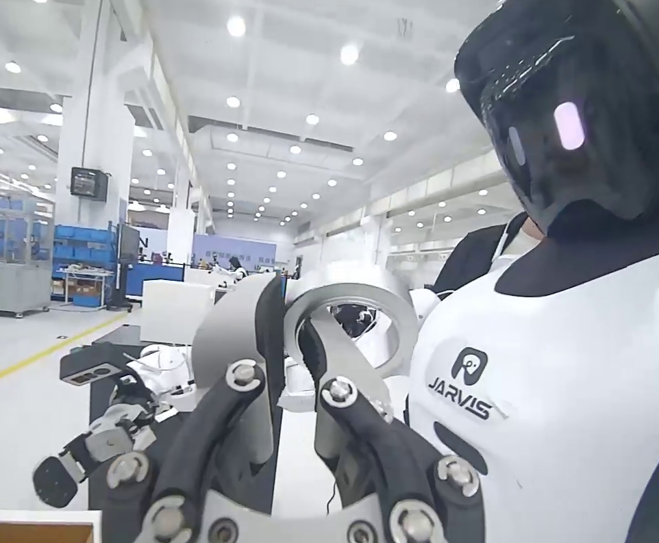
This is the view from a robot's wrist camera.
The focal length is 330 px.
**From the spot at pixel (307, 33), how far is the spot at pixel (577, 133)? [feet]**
19.8 ft

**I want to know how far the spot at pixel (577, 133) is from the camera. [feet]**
1.0 ft

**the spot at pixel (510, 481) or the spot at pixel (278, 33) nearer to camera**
The spot at pixel (510, 481)

